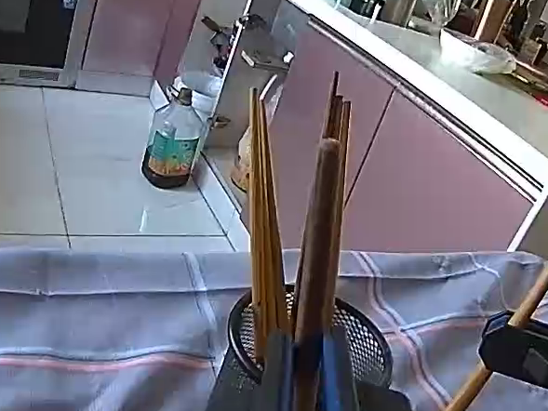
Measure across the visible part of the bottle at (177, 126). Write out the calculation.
Real size ≈ 35.3 cm
Edge pixels: (162, 187), (187, 87)
Size in pixels = √((187 − 162)² + (187 − 87)²) = 103 px
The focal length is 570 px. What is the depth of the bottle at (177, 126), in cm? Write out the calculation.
Depth = focal length × real size / size in pixels = 570 × 35.3 / 103 = 195.3 cm
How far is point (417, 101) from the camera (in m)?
1.09
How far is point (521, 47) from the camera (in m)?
2.62
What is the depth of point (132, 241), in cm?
164.7
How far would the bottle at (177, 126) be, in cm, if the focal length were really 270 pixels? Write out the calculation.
Depth = focal length × real size / size in pixels = 270 × 35.3 / 103 = 92.5 cm
